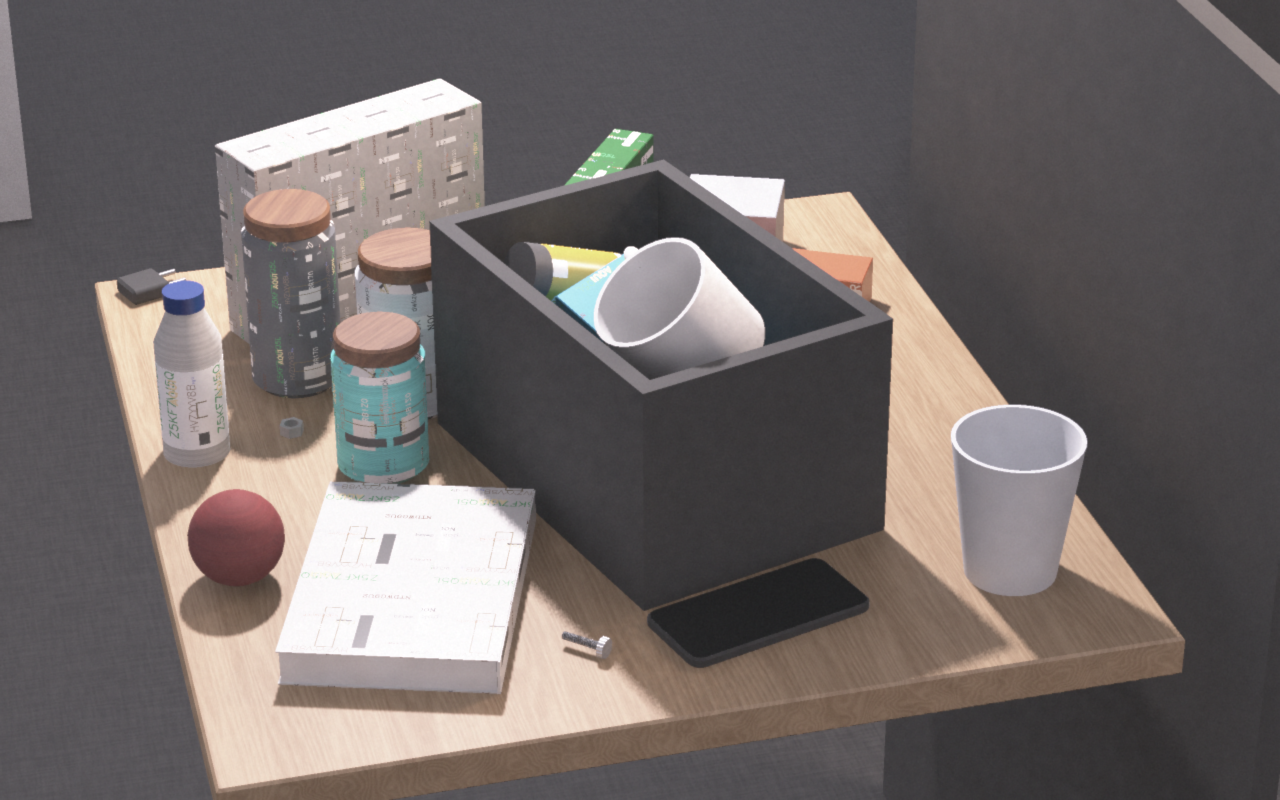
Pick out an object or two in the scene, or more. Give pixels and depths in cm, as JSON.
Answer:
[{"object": "nut", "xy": [291, 428], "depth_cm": 229.0}, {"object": "bolt", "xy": [599, 645], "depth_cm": 203.2}]

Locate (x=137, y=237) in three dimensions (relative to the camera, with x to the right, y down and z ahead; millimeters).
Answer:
(-668, -216, 4078)

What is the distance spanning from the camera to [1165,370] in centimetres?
217.9

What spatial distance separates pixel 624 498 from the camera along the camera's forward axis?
2.07 m

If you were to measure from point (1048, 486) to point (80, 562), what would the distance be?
1.61 m

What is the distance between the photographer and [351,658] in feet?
6.57

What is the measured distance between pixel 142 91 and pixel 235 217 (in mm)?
2184

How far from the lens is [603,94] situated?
447.8 centimetres

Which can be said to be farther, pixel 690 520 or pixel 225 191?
pixel 225 191

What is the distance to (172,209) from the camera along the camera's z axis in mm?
4151

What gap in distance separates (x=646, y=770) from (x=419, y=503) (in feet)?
3.10

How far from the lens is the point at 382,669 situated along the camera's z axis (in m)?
2.00

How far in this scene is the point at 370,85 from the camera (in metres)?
4.51

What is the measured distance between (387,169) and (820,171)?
1905mm

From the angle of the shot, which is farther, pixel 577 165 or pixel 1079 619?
pixel 577 165

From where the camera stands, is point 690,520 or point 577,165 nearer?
point 690,520

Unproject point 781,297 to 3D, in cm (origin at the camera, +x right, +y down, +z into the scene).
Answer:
(10.1, -7.3, 219.3)

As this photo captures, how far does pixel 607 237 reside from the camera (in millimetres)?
2305
